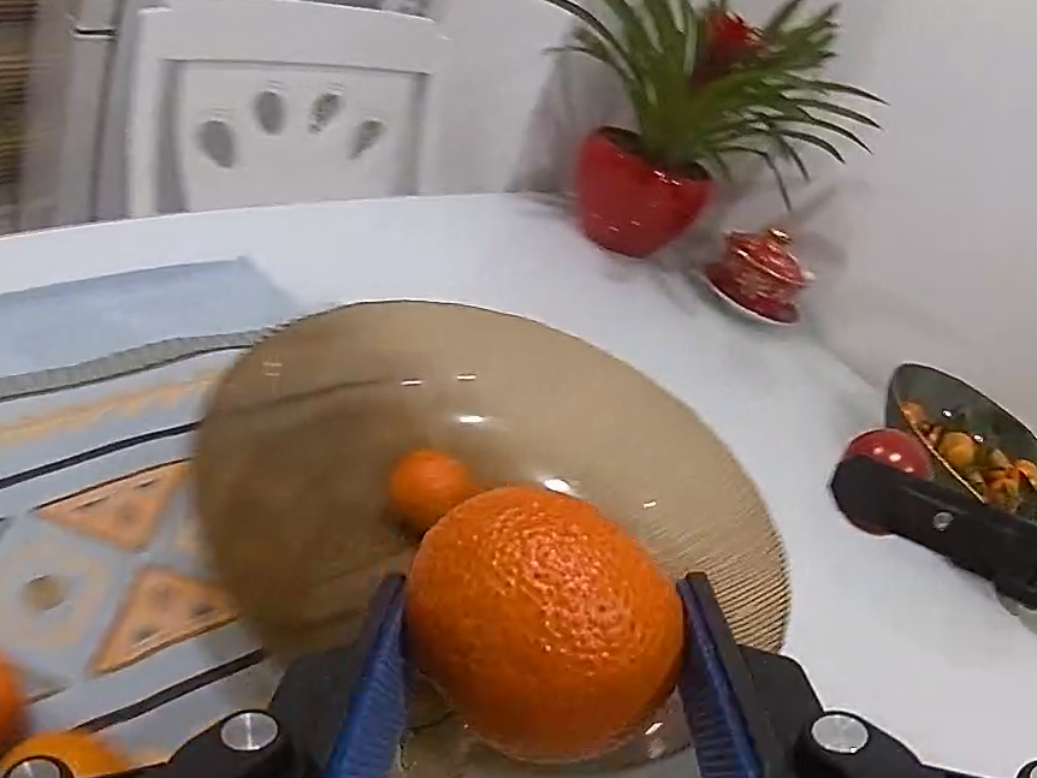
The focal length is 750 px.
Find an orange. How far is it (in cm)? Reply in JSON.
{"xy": [544, 623], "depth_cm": 9.6}
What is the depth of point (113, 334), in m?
0.399
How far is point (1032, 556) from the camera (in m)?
0.145
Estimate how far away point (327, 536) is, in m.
0.345
